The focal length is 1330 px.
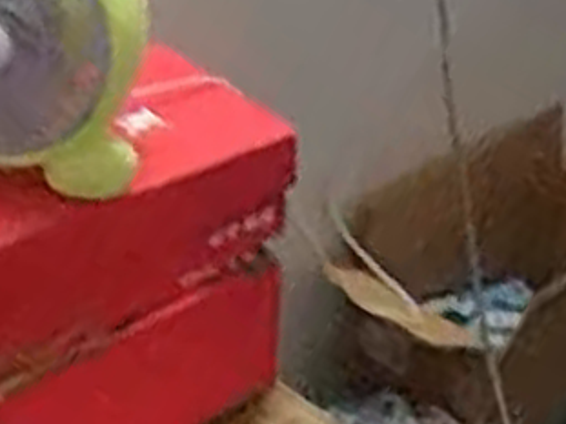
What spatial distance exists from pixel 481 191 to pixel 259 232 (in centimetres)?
43.1

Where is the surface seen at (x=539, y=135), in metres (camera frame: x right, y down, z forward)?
(0.286, -0.086, 1.507)

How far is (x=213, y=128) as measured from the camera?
118.4 cm

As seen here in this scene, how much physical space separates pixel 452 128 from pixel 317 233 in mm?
207

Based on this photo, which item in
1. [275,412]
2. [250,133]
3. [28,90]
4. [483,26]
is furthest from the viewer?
[483,26]

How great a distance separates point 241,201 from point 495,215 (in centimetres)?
47.6

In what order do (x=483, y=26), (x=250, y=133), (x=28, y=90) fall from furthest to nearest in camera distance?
(x=483, y=26)
(x=250, y=133)
(x=28, y=90)

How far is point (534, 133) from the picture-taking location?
150.8cm

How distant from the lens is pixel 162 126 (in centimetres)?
118.7

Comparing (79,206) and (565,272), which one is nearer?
(79,206)

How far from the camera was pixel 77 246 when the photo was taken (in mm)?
1066

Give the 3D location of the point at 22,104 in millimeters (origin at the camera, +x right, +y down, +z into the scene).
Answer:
(-207, -86, 1049)

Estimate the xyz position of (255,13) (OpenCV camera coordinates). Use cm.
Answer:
(-3.6, -26.1, 175.0)

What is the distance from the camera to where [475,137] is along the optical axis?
1577 millimetres

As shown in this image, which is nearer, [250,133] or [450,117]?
[250,133]

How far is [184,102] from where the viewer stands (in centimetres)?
119.0

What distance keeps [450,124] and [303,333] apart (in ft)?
0.996

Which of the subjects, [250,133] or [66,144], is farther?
[250,133]

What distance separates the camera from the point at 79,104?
1054 millimetres

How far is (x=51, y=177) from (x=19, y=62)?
9.6cm

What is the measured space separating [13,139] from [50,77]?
61 mm

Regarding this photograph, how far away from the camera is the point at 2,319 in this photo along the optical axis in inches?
42.39

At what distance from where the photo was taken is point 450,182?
1588 millimetres
